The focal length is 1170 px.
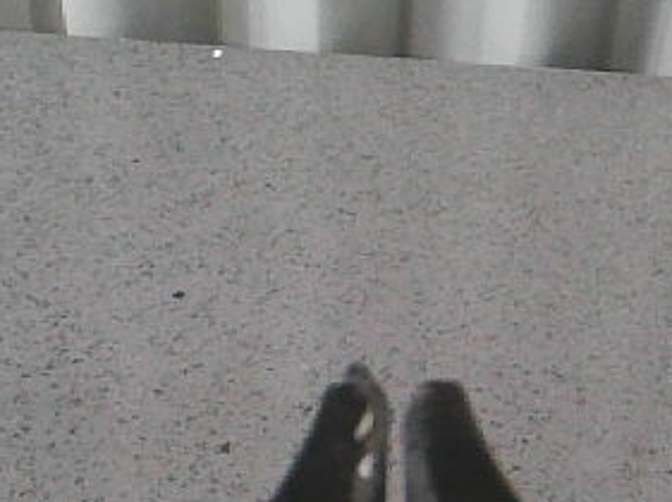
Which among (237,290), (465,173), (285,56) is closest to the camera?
(237,290)

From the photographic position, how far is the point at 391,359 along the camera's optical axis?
527 millimetres

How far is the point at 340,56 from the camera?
0.706 metres

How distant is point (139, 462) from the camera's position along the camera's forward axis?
488mm

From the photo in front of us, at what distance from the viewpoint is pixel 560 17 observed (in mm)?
693

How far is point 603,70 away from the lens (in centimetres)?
72.1

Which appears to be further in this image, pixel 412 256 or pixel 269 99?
pixel 269 99

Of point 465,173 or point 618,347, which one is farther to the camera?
point 465,173

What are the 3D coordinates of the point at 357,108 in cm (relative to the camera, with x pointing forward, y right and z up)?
(66.4, 1.2, 8.1)

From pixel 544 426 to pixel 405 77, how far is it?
26.3 centimetres

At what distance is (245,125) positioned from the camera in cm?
65.2

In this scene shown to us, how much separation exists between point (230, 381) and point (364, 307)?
7.3 cm

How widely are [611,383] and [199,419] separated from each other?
17.8 cm

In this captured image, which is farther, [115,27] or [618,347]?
[115,27]

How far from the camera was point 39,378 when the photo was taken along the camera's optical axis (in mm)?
520

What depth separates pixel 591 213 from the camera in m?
0.598

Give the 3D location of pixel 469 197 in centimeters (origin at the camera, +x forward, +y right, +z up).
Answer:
(60.7, 7.0, 2.8)

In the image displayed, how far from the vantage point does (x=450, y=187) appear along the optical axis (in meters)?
0.614

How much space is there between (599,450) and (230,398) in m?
0.157

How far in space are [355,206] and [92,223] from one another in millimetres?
132

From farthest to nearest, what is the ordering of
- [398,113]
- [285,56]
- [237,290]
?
[285,56] > [398,113] > [237,290]

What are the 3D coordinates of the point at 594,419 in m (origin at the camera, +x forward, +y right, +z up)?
(0.502, 0.110, -0.071)

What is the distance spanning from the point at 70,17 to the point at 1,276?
223mm
